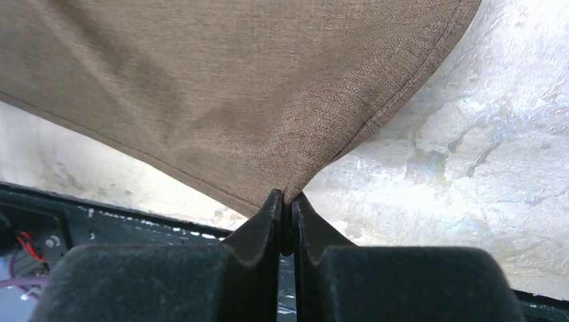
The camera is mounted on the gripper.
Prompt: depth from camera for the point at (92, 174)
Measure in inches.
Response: 11.7 inches

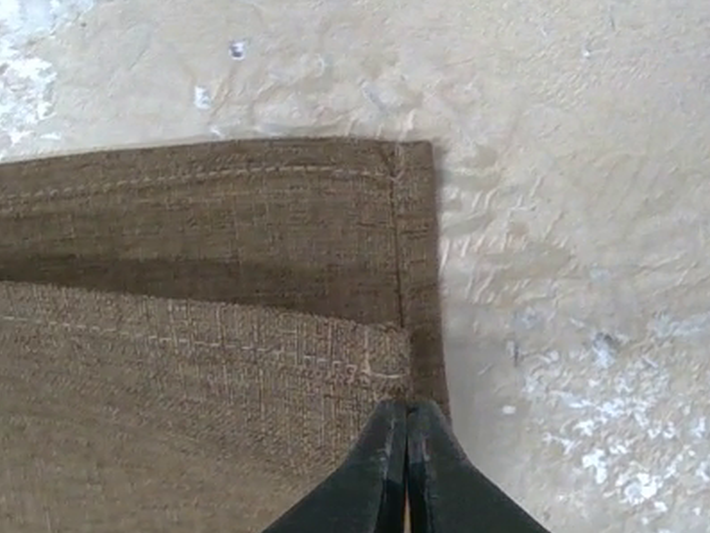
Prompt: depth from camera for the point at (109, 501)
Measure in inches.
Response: 8.0 inches

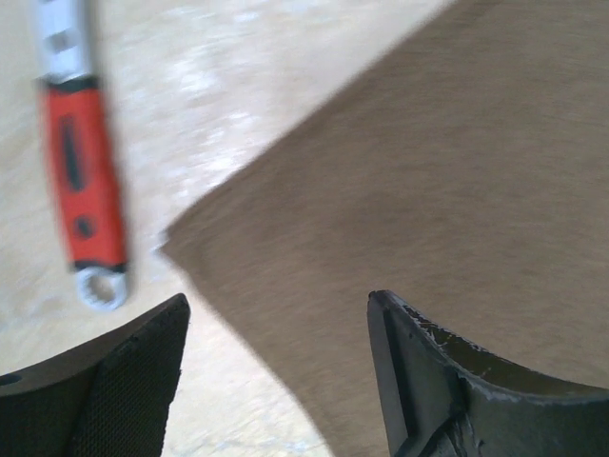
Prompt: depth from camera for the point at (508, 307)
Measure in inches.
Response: 9.0 inches

